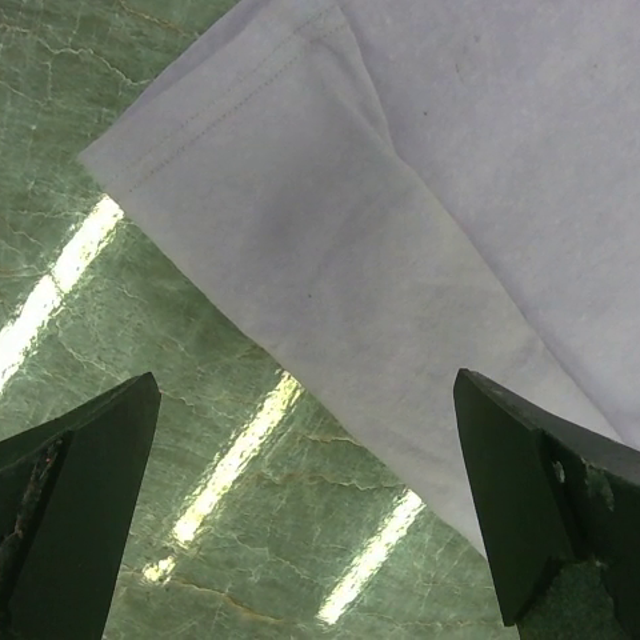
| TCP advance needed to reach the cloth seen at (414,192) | 10.2 centimetres |
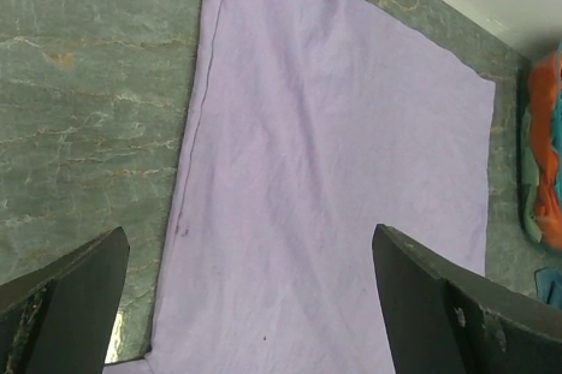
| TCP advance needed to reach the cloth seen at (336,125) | 29.0 centimetres |
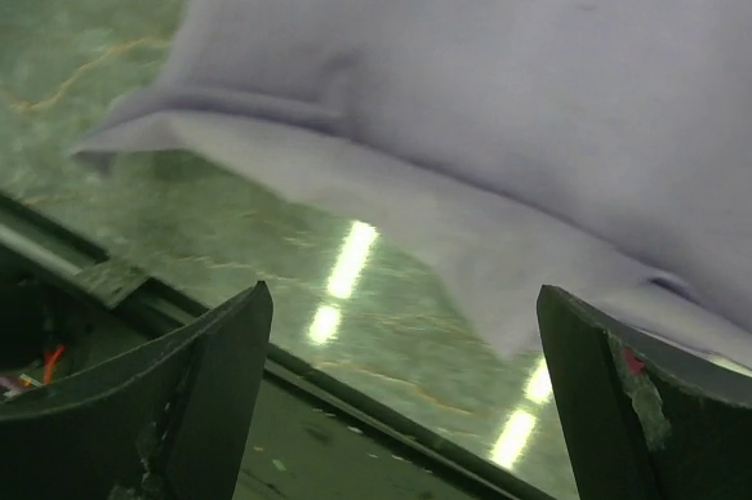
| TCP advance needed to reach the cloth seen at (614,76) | 13.6 centimetres |
